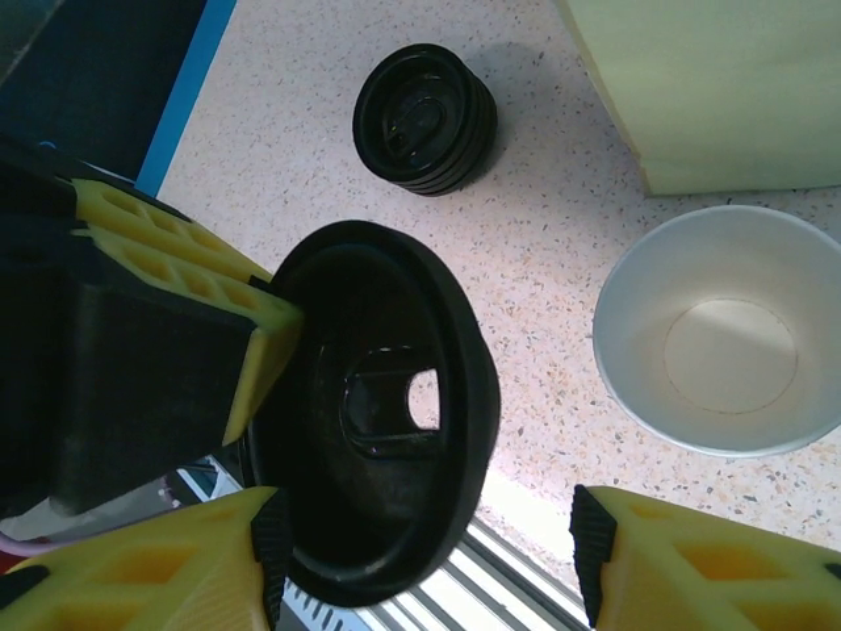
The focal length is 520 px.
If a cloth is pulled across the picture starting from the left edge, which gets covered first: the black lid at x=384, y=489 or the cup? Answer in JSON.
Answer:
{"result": "the black lid"}
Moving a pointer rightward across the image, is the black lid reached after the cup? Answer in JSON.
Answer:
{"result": "no"}
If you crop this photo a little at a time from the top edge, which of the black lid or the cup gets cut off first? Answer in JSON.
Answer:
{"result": "the cup"}
